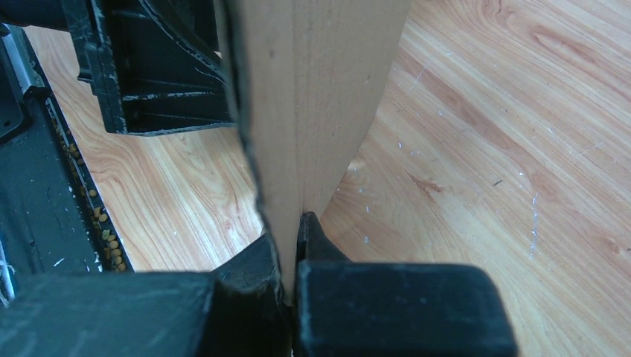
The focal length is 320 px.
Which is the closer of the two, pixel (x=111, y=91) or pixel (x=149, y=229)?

Pixel (x=111, y=91).

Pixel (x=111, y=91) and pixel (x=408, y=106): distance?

They're about 19.6 centimetres apart.

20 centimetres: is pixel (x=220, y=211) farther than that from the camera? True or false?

True

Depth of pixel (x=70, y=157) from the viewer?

Depth: 27.9 centimetres.

